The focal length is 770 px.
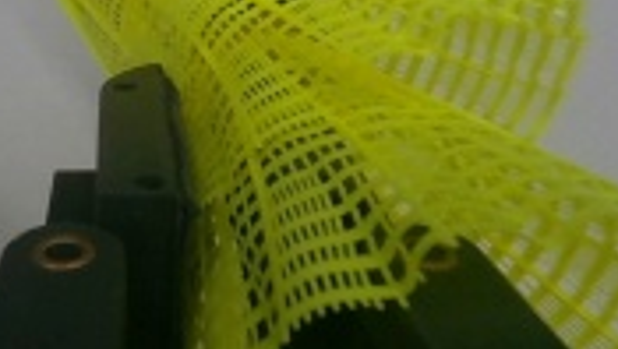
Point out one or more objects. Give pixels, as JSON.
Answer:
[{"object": "yellow shuttlecock mesh", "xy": [309, 61]}]

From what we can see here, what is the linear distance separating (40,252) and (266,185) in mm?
23

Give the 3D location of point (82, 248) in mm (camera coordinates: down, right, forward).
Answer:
(7, -21, 69)

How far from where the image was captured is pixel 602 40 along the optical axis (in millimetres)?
278

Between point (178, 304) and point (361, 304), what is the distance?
1.9 cm

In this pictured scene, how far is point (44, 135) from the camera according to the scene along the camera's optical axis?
0.644 ft

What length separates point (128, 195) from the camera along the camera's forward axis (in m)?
0.07

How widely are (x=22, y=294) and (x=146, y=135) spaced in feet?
0.09

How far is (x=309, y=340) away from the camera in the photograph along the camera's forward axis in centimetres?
7.4

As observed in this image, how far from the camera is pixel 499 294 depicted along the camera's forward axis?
0.07m

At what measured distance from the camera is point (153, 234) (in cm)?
7.6

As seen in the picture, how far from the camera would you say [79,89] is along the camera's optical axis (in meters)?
0.21

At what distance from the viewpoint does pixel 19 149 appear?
0.19m

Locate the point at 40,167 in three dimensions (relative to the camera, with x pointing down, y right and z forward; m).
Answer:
(-0.001, -0.069, 0.191)
